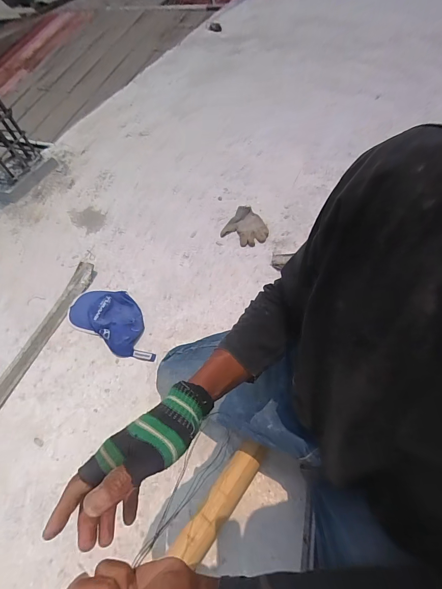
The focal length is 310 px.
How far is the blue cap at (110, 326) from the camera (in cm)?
92.5
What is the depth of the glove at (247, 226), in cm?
108.5
